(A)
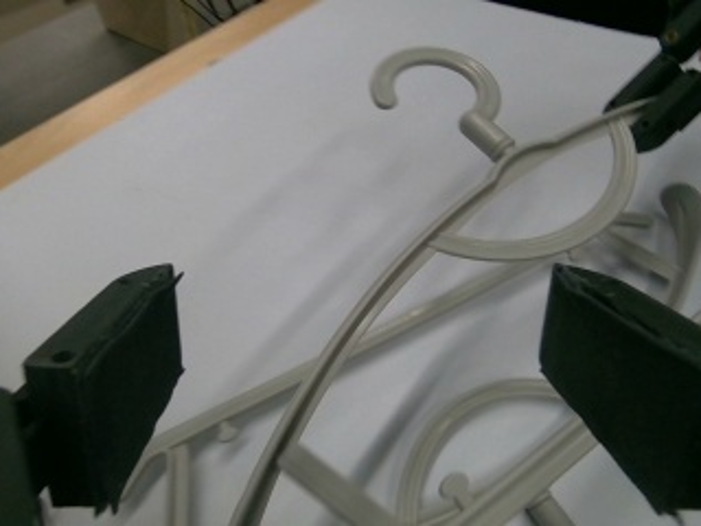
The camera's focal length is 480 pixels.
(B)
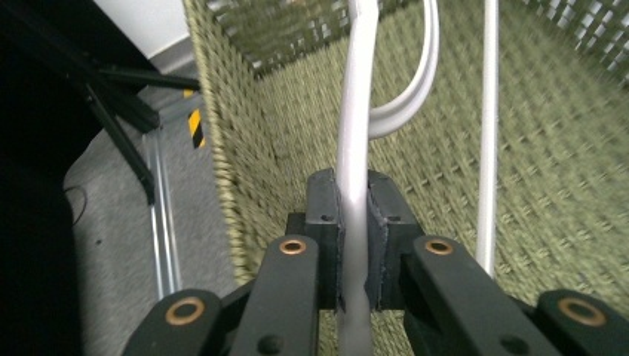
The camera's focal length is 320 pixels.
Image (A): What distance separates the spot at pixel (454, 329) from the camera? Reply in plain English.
Depth: 28.4 centimetres.
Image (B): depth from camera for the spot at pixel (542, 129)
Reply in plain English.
23.0 centimetres.
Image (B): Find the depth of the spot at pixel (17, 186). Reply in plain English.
Maybe 93.1 centimetres.
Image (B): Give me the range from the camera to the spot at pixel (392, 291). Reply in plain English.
Roughly 8.2 centimetres from the viewpoint.
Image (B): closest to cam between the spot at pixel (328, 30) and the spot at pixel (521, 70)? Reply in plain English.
The spot at pixel (521, 70) is closer.
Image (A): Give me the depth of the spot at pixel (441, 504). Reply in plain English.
Somewhere near 22.4 centimetres.
